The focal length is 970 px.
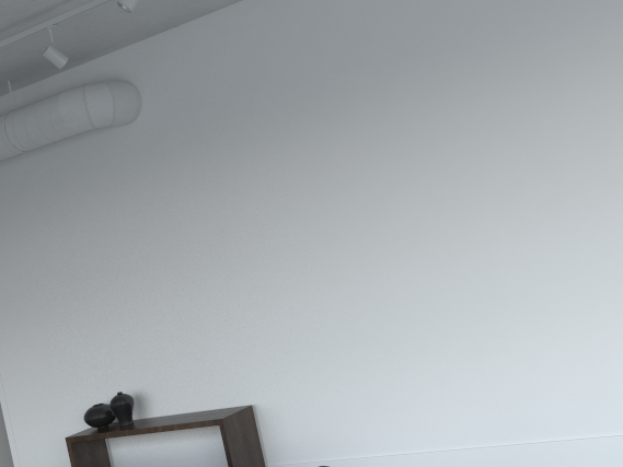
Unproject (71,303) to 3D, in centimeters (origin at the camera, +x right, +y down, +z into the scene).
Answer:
(-180, 53, 716)

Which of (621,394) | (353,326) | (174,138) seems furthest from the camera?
(174,138)

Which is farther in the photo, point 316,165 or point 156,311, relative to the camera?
point 156,311

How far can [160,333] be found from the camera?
22.4 ft

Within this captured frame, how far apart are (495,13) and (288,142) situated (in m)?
1.49

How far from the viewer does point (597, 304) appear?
5.49m

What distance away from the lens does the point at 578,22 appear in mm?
5404

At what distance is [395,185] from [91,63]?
248cm

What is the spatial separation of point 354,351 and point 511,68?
1958 mm

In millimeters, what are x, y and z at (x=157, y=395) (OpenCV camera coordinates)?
(-1104, 1162, 6878)

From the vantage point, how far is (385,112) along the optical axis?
593cm

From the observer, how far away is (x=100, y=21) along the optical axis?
5969 millimetres

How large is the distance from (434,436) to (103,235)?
2.75 meters

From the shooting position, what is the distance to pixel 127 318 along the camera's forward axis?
6940 millimetres

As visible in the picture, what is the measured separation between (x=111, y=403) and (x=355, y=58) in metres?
2.91

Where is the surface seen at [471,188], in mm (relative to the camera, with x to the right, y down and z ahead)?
(917, -259, 5741)

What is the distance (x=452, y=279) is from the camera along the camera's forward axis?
5834mm

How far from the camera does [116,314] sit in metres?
6.98

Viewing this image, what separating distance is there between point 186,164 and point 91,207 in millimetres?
903

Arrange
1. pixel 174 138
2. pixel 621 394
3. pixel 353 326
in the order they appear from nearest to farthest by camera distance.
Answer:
1. pixel 621 394
2. pixel 353 326
3. pixel 174 138

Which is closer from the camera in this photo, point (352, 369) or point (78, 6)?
point (78, 6)

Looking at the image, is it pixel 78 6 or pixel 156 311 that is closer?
pixel 78 6

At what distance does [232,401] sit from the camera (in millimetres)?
6598
